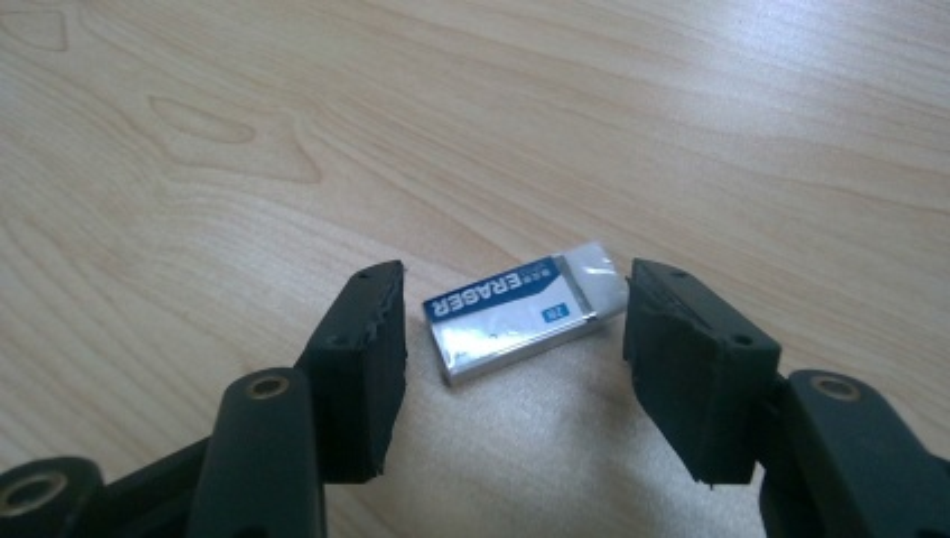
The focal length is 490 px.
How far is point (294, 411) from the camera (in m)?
0.061
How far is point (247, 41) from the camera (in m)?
0.152
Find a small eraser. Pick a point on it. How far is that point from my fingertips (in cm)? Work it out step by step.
Where the fingertips would meet: at (512, 296), depth ≈ 11.2 cm
Small eraser: at (511, 314), depth ≈ 10.5 cm
Forward = object depth - fingertip depth = 10.5 - 11.2 = -0.7 cm
Right of the fingertips ≈ -0.1 cm
Down from the fingertips ≈ 0.3 cm
Distance = sqrt(forward^2 + right^2 + down^2) = sqrt((-0.7)^2 + (-0.1)^2 + 0.3^2) = 0.8 cm
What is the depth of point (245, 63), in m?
0.149
